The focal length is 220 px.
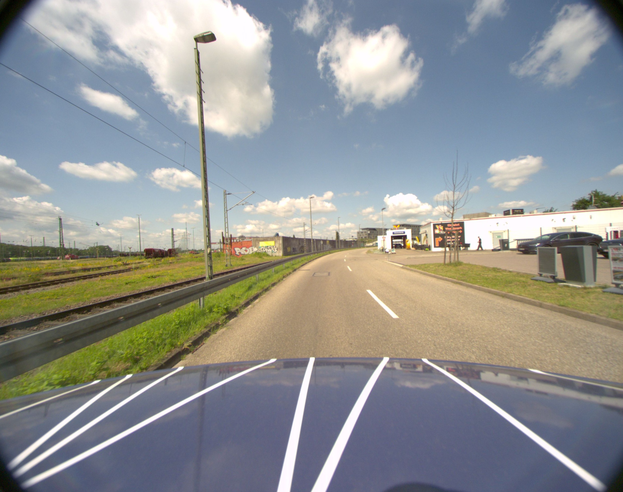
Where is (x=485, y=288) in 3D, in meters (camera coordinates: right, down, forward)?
(5.96, 1.37, 7.56)

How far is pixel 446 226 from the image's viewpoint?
3174cm

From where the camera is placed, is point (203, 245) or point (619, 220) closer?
point (203, 245)

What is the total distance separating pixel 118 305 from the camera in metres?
8.12

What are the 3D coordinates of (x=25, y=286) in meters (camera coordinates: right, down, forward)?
(-20.03, 2.68, 15.27)

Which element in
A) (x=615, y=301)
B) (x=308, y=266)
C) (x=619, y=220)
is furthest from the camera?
(x=619, y=220)

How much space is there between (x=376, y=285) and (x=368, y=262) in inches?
509

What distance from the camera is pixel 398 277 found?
37.6ft

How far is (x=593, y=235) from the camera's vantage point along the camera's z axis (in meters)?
26.6

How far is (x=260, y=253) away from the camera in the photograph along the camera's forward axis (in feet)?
142

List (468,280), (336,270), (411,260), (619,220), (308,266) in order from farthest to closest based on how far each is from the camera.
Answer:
(619,220)
(411,260)
(308,266)
(336,270)
(468,280)

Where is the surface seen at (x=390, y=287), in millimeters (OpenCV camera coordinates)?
(3126, 1565, 8763)

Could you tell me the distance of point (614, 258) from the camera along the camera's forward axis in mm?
5290

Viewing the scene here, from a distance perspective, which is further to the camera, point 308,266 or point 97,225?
point 97,225

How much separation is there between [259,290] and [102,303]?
20.8ft

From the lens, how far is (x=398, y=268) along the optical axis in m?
15.5

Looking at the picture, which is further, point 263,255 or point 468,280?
point 263,255

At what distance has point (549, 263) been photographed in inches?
281

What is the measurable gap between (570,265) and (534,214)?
31.3 meters

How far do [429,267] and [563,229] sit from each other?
28.4 meters

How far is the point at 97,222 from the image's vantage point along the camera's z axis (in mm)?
29350

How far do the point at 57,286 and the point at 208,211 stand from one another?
14.2 m

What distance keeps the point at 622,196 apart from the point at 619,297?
3850cm
